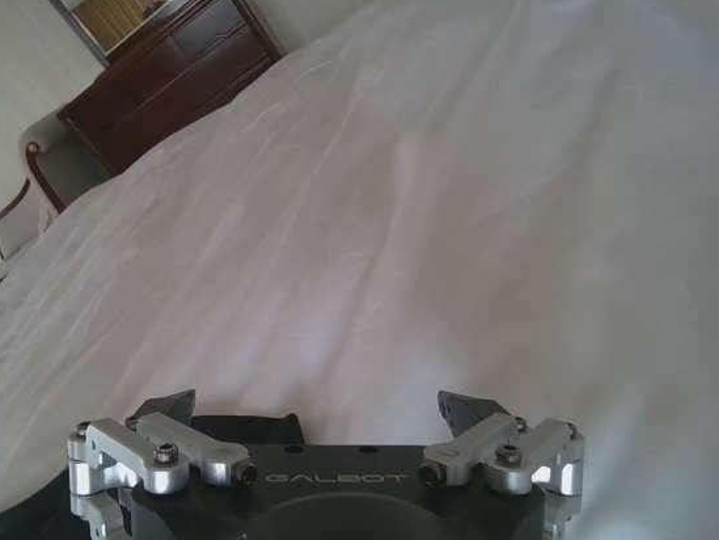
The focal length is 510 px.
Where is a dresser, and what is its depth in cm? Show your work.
Position in the image: (187, 66)
Edge pixels: (82, 138), (255, 19)
Size in pixels = √((255 − 82)² + (138 − 19)²) = 210 px
True size ≈ 113.9 cm
Depth = focal length × true size ÷ size in pixels = 510 × 113.9 ÷ 210 = 276.6 cm
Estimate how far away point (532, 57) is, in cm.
40.7
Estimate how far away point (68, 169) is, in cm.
281.6
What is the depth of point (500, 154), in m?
0.34
